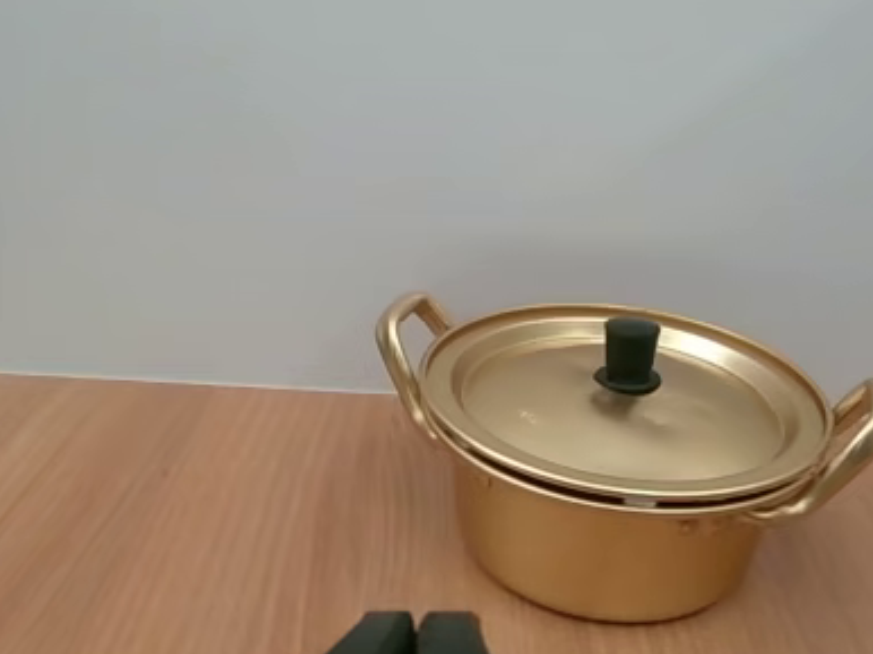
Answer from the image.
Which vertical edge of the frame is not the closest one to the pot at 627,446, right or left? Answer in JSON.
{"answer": "left"}

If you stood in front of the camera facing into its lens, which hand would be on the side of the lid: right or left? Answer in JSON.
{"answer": "left"}

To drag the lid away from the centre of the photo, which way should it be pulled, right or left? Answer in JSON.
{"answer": "right"}

